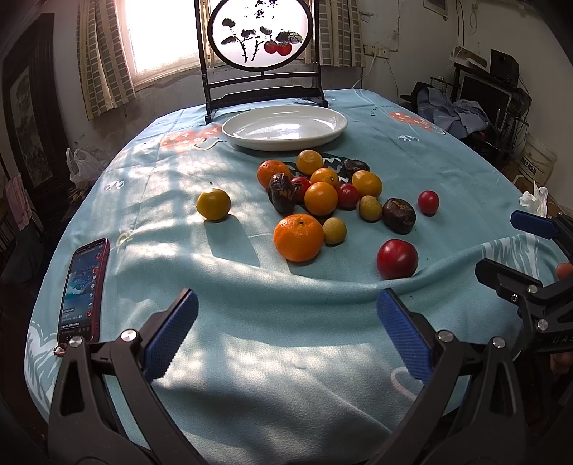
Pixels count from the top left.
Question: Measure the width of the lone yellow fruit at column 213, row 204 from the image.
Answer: About 41 millimeters.

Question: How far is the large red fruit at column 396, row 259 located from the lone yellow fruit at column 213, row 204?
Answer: About 197 millimeters.

